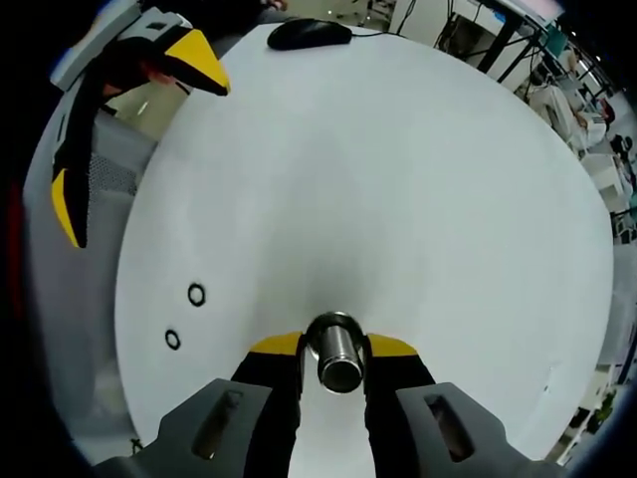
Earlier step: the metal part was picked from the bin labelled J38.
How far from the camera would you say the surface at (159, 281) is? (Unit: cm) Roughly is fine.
14
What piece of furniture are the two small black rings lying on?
Table
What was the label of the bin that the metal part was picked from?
The bin was labelled J38.
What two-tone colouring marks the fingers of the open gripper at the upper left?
Black with yellow tips
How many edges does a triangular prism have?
Nine edges
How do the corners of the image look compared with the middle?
The corners are dark, while the middle is bright.
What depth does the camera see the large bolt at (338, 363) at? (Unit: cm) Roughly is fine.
7
